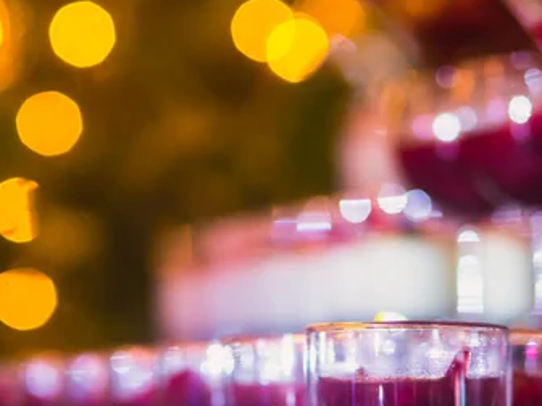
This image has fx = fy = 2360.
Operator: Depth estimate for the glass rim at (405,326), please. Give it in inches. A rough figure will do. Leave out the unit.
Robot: 28
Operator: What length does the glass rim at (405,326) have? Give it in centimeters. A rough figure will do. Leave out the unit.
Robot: 6
